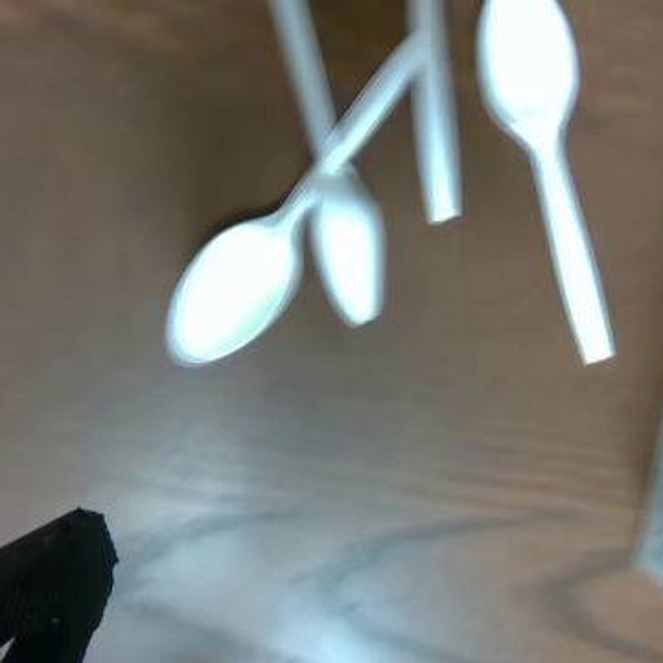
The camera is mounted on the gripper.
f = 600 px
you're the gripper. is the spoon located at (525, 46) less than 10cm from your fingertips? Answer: nope
